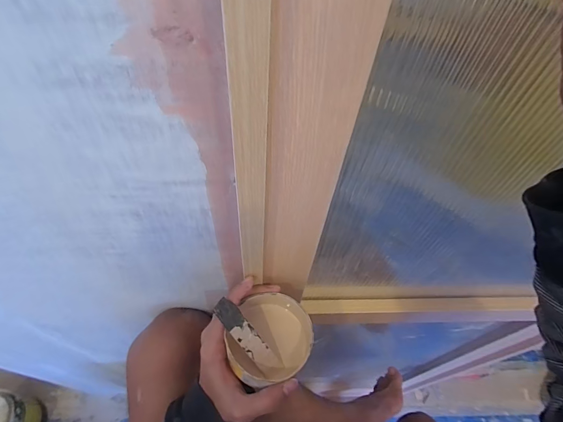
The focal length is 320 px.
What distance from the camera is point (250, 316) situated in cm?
34.7

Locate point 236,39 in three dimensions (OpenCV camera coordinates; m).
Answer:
(-0.020, -0.073, 0.134)

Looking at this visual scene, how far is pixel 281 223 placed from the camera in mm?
273

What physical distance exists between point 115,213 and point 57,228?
63 millimetres

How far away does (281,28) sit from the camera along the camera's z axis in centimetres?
14.5

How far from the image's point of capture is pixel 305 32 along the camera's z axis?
0.483ft

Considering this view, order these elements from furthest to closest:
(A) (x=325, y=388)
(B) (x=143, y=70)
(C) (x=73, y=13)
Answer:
(A) (x=325, y=388) > (B) (x=143, y=70) > (C) (x=73, y=13)

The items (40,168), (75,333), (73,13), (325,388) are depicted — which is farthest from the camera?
(325,388)

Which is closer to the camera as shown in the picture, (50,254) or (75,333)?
(50,254)

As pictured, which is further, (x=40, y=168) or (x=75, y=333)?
(x=75, y=333)

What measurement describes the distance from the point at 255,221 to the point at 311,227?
0.195 feet

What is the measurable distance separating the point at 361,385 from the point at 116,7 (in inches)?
49.26

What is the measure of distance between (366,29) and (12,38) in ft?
0.557

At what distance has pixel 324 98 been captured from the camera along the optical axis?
177mm

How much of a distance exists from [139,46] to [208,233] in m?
0.175

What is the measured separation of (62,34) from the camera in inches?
5.76

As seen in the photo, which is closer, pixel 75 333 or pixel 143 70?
pixel 143 70

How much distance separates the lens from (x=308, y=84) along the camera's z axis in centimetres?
16.8

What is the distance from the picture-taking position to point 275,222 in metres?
0.272

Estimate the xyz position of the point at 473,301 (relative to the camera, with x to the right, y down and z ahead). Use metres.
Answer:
(0.287, 0.136, 0.500)

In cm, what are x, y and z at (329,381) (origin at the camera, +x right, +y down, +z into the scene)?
(16.4, 59.4, 112.3)

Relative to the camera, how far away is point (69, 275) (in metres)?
0.351

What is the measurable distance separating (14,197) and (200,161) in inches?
6.12
